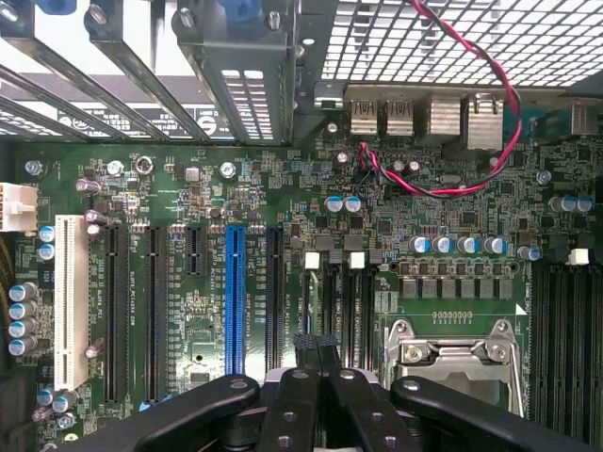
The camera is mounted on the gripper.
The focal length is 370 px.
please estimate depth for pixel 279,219 About 19.7 cm.
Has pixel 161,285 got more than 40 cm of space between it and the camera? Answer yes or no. No
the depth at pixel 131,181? Estimated at 19.4 cm.
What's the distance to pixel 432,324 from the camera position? Around 20.1 cm.
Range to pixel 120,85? Close to 11.7 cm.
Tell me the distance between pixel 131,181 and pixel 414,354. The distance is about 17.5 cm.
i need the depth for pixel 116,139 Looks like 18.8 cm.
